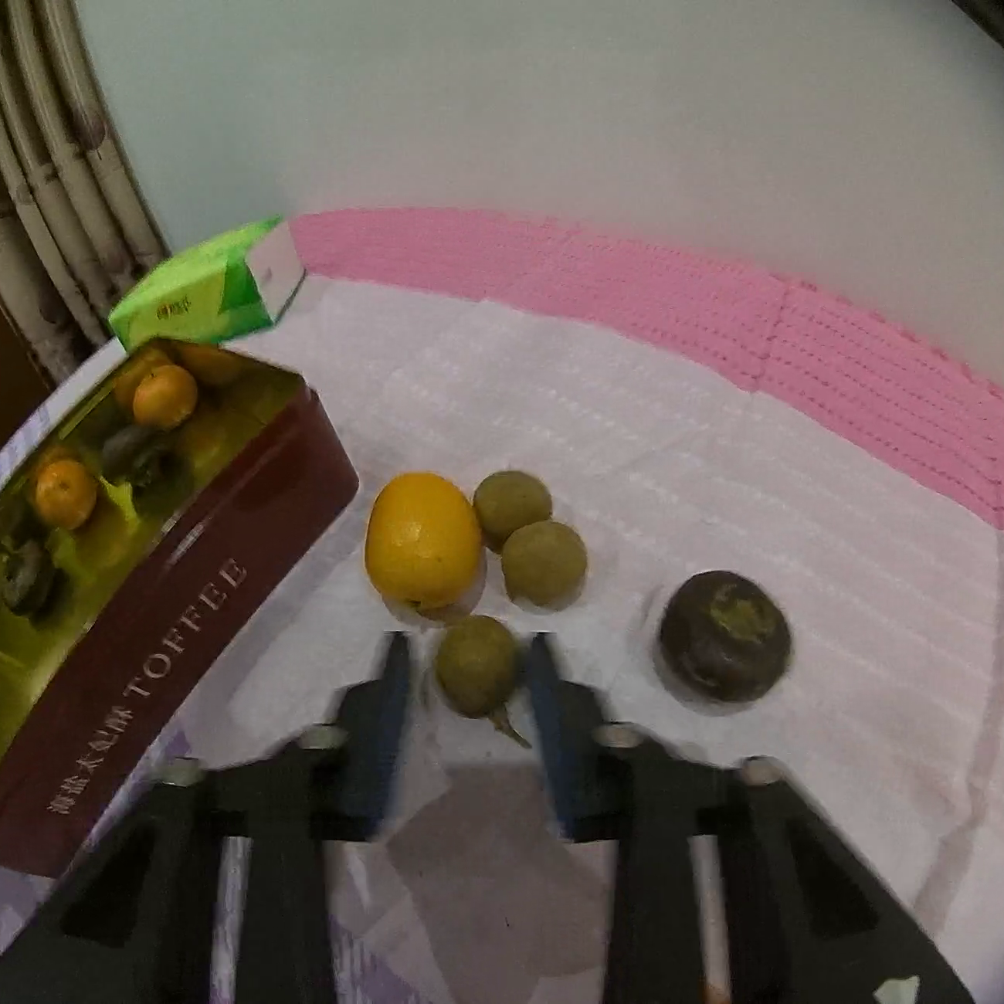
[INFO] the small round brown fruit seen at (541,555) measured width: 2.3 cm
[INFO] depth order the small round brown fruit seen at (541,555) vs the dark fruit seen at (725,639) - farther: the small round brown fruit
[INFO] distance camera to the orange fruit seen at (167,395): 21.4 cm
